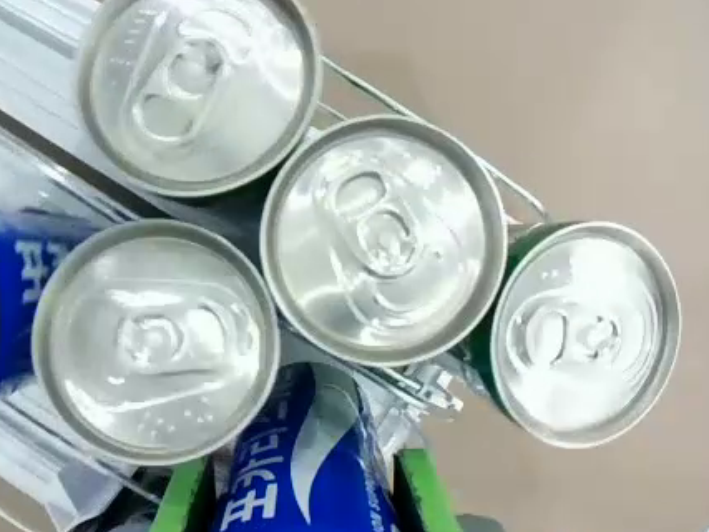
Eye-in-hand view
Q1. Does point (123, 509) sit beyond the 0.09 m mark from the camera?
A1. yes

Q2. Is point (439, 256) less than 0.22 m out from the lens?
A2. yes

Q3. Can you tell if point (470, 338) is more than 0.2 m away from the camera?
A3. no

Q4. Quick sanity check: point (510, 103) more than 0.12 m out from the camera?
A4. yes

